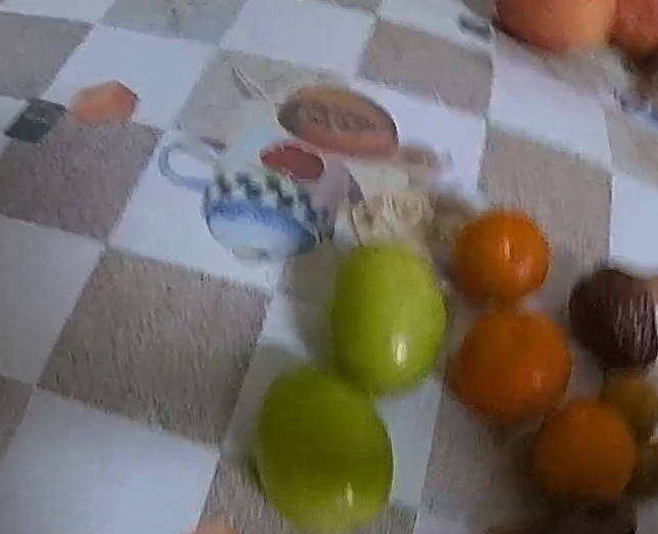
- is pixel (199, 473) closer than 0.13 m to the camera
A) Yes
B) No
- B)
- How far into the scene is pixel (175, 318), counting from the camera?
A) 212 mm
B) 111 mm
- A)
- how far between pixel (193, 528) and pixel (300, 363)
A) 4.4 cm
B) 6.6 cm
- B)
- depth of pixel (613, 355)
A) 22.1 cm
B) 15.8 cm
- A)
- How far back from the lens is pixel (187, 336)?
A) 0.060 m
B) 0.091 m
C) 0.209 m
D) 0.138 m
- C)
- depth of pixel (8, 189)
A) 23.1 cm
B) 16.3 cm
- A)
